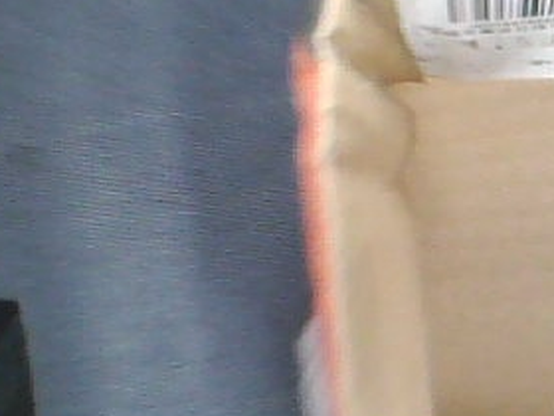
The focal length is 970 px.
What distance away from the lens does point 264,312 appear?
309mm

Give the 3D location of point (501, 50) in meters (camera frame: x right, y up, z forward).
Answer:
(0.049, 0.034, 0.207)

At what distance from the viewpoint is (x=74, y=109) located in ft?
1.03

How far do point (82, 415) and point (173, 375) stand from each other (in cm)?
3.0

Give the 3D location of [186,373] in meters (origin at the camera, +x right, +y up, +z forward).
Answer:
(-0.027, -0.049, 0.310)

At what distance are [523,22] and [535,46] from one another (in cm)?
2.3

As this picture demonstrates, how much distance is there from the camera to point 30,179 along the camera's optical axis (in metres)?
0.32

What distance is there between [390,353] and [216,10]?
0.17 m

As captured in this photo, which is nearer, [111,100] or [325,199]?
[325,199]

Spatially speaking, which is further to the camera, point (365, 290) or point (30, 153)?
point (30, 153)

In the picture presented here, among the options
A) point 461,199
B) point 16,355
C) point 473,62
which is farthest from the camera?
point 461,199

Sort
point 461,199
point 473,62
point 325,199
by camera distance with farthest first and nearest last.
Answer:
point 461,199, point 473,62, point 325,199

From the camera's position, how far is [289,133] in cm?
30.3

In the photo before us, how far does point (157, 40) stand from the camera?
309 millimetres

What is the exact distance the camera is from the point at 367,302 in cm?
15.6

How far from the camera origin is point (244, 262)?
30.7 cm

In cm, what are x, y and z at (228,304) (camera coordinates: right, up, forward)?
(-1.4, -2.9, 30.8)

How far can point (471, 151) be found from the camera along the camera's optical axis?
11.72 inches

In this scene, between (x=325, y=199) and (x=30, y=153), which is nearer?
(x=325, y=199)

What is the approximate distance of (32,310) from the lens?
1.042 ft

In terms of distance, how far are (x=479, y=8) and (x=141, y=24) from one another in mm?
161

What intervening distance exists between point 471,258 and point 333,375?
0.543ft
